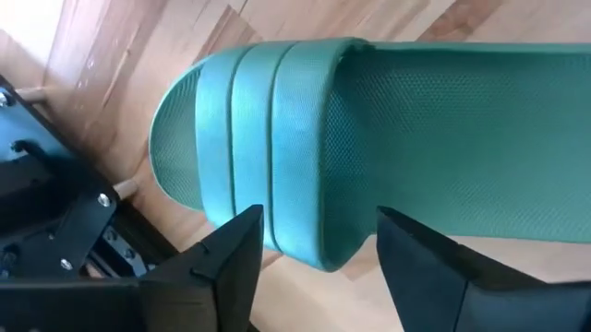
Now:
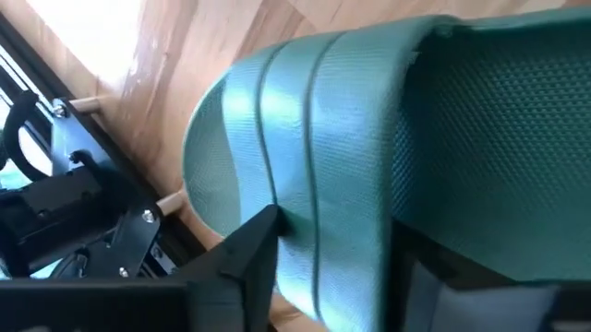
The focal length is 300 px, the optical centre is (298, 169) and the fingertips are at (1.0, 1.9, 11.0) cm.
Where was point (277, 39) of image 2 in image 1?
[233, 45]
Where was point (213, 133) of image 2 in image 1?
[181, 117]
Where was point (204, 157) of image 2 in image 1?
[173, 138]
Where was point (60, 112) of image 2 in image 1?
[3, 100]
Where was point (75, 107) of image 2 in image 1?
[21, 96]
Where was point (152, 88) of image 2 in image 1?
[111, 81]
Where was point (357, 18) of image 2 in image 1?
[296, 35]
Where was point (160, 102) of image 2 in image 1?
[118, 94]
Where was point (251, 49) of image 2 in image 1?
[211, 52]
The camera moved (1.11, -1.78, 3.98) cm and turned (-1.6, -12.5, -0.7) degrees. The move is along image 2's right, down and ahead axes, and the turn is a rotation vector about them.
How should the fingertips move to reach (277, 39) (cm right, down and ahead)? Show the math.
Same point in image 1: (233, 45)
Lens distortion: small
Corrected for the turn = (233, 45) rotated by (1.6, 12.5, 0.7) degrees = (301, 38)
Disparity in x = 301 - 277 = 24 px
Pixels from centre = 301 - 298 = 3 px
Depth = (focal length * move right - pixels from centre * move ahead) / disparity = (300 * 1.11 - 3 * 3.98) / 24 = (333 - 11.94) / 24 = 321.06 / 24 = 13.4 cm
Right of the camera = (x - centre x) * depth / focal length = (277 - 298) * 13.4 / 300 = -0.9 cm
Down from the camera = (y - centre y) * depth / focal length = (39 - 169) * 13.4 / 300 = -5.8 cm
From the fingertips = (right, down, depth) - fingertips = (-0.9, -5.8, 13.4) - (1.0, 1.9, 11.0) = (-1.9, -7.7, 2.4) cm
Between the fingers? no
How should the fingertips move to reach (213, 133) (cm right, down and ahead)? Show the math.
Same point in image 1: (181, 117)
Lens distortion: small
Corrected for the turn = (181, 117) rotated by (1.6, 12.5, 0.7) degrees = (252, 111)
Disparity in x = 252 - 213 = 39 px
Pixels from centre = 252 - 298 = -46 px
Depth = (focal length * move right - pixels from centre * move ahead) / disparity = (300 * 1.11 - (-46) * 3.98) / 39 = (333 - (-183.08)) / 39 = 516.08 / 39 = 13.2 cm
Right of the camera = (x - centre x) * depth / focal length = (213 - 298) * 13.2 / 300 = -3.7 cm
Down from the camera = (y - centre y) * depth / focal length = (133 - 169) * 13.2 / 300 = -1.6 cm
From the fingertips = (right, down, depth) - fingertips = (-3.7, -1.6, 13.2) - (1.0, 1.9, 11.0) = (-4.7, -3.5, 2.2) cm
Between the fingers? no
